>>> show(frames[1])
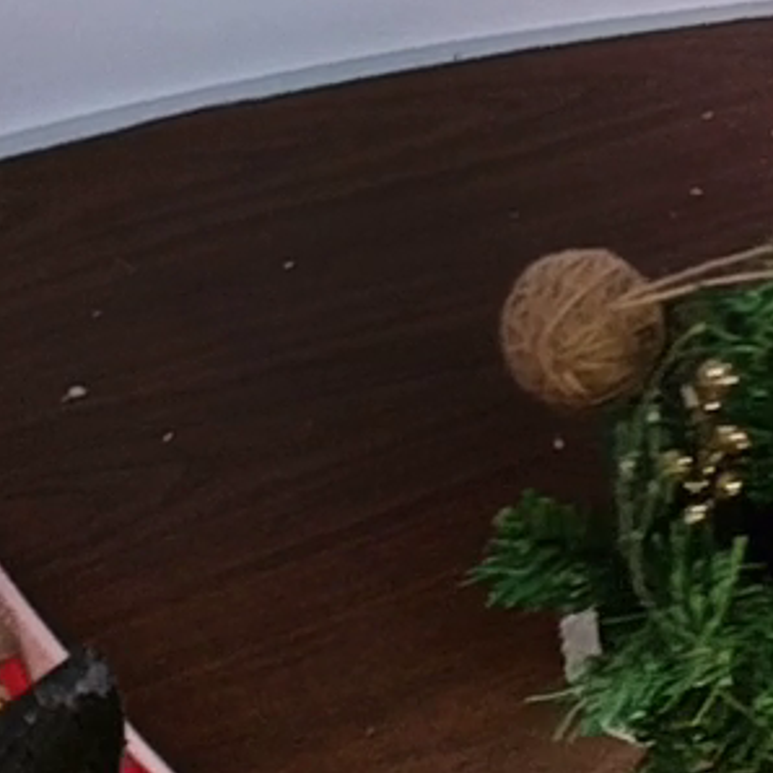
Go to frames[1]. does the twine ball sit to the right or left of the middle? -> Right
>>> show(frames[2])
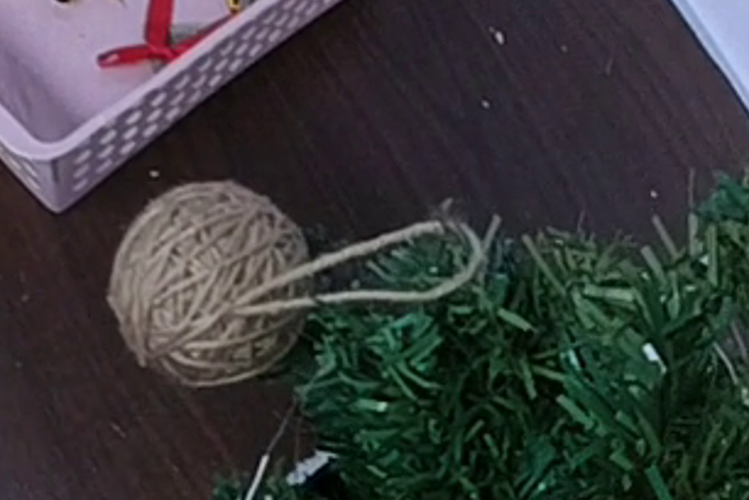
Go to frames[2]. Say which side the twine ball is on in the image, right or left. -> Left
